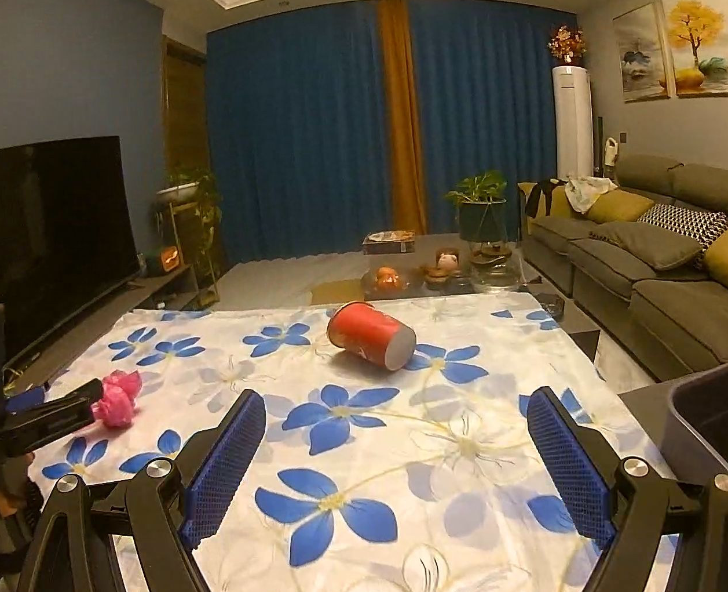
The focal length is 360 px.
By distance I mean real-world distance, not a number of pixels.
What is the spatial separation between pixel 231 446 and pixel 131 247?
218.2 cm

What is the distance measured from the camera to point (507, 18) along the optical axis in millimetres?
2482

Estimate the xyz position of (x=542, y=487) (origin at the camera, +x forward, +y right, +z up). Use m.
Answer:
(0.225, 0.136, -0.149)

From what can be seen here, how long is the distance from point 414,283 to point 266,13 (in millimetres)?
3184

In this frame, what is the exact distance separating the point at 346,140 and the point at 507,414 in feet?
10.352

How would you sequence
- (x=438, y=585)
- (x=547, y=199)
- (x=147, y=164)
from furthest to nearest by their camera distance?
(x=547, y=199) → (x=147, y=164) → (x=438, y=585)

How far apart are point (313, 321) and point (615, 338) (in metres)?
1.626

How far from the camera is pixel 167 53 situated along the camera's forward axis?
2.218 meters

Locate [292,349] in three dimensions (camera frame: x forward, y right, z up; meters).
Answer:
(0.479, -0.098, -0.073)

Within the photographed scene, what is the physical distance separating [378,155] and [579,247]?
79.09 inches

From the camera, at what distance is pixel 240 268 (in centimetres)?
338.1

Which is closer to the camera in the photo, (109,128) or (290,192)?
(109,128)

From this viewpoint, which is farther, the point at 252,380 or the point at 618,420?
the point at 252,380

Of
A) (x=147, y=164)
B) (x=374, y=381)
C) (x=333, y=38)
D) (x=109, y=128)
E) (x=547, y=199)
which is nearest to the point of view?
(x=374, y=381)

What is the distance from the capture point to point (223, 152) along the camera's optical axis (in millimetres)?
3118

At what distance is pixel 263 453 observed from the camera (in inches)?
11.79

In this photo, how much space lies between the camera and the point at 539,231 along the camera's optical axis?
90.44 inches

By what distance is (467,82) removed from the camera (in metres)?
2.783

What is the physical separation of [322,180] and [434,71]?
146.5 centimetres

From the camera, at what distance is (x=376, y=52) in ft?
8.980

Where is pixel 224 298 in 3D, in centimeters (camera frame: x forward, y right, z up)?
(263.0, -108.1, -1.5)

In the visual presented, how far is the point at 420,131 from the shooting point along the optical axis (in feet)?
9.814

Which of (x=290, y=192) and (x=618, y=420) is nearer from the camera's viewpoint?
(x=618, y=420)
